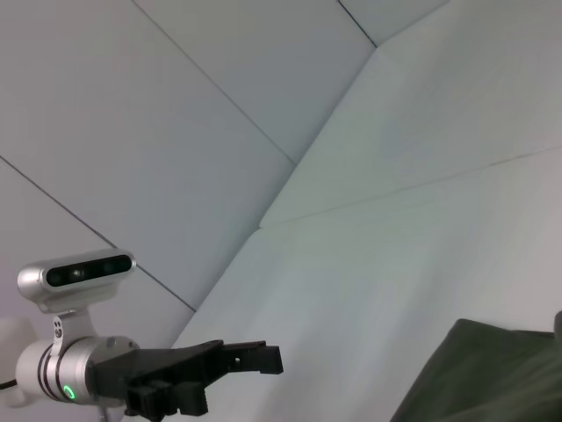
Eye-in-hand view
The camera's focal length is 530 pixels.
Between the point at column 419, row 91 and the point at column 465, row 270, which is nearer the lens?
The point at column 465, row 270.
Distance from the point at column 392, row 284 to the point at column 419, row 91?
Approximately 455 millimeters.
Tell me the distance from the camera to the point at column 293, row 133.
Approximately 1176 millimeters.
